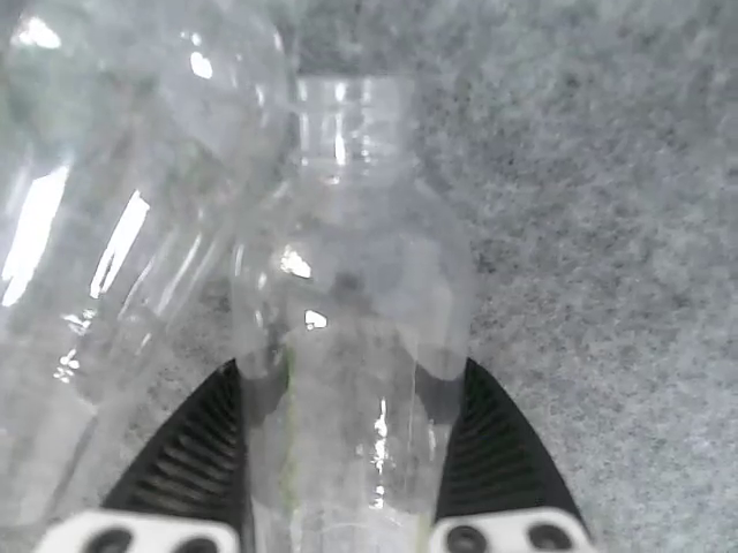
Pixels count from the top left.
The camera sees pixel <546, 248> at a depth of 0.111 m.
Measured in 3D, the distance from pixel <454, 148> to pixel <546, 248> is 0.030 m.
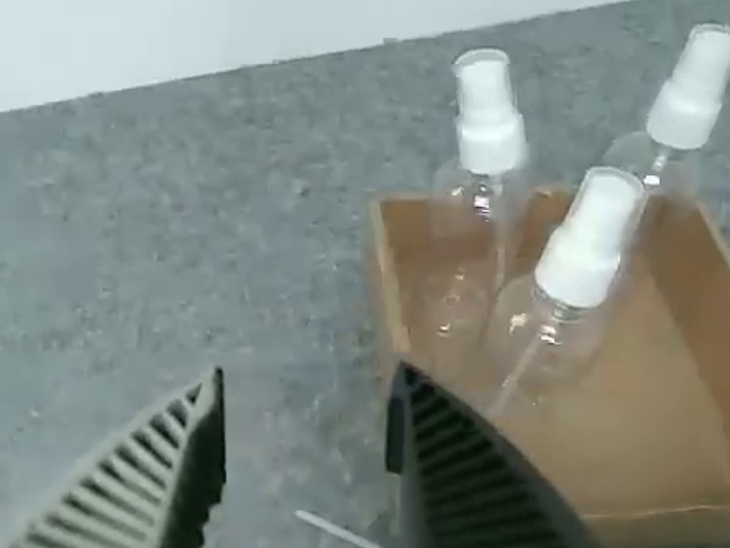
The camera sees the box seen at <699, 420> at a depth of 0.317 m.
Measured in 3D, the distance from pixel <427, 417> to the box seen at <699, 420> is 0.244 m.
